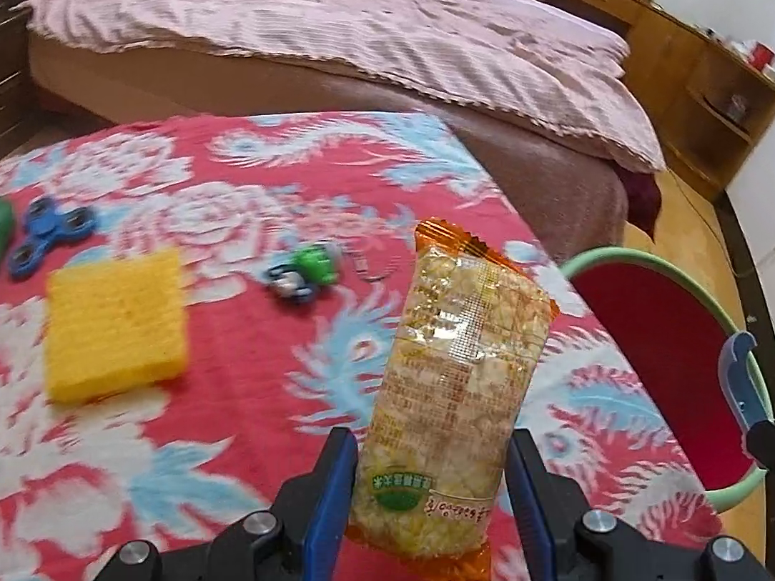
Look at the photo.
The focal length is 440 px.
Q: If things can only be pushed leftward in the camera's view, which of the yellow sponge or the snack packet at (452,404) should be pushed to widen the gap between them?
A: the yellow sponge
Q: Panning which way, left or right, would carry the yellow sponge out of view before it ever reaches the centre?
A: right
